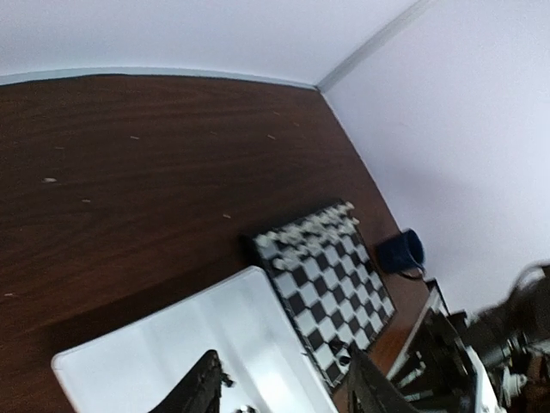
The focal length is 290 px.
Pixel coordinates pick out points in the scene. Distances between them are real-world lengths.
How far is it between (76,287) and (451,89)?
0.88 m

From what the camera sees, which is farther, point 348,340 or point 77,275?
point 348,340

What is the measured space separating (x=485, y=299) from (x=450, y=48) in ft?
2.37

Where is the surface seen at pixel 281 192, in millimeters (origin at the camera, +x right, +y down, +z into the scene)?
(-2, -40, 521)

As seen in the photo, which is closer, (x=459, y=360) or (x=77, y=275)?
(x=459, y=360)

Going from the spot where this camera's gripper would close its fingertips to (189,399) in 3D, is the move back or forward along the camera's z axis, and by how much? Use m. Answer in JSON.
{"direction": "back", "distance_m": 0.032}

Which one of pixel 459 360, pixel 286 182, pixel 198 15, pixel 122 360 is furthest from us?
pixel 286 182

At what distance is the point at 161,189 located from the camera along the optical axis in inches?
14.46

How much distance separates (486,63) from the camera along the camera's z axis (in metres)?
0.55

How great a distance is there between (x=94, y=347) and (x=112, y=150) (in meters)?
0.25

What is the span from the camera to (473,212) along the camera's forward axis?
2.222ft

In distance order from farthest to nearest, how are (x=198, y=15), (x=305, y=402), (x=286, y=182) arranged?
1. (x=286, y=182)
2. (x=198, y=15)
3. (x=305, y=402)

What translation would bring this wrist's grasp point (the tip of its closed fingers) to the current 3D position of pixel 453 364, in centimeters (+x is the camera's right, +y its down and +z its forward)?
(14.6, 7.6, 10.4)

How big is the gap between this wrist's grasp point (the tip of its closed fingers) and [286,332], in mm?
284

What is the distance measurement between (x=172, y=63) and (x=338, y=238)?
464mm

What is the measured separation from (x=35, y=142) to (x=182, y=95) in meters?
0.27

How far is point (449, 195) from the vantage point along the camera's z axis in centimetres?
71.3

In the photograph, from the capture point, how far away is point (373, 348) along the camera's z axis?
0.50 meters

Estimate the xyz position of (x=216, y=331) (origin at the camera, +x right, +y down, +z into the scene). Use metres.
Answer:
(-0.081, 0.144, 0.331)

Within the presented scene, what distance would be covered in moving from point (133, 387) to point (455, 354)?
0.31 metres

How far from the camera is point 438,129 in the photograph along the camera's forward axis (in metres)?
0.69

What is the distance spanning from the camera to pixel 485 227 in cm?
66.1

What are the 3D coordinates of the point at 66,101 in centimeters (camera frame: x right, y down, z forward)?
(-30.7, -16.1, 31.2)

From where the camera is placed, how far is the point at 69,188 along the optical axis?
0.28 meters

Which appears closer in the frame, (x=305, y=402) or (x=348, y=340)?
(x=305, y=402)

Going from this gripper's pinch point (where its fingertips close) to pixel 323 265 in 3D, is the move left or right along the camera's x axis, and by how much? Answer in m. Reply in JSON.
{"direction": "right", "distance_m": 0.069}

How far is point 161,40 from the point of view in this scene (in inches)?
15.96
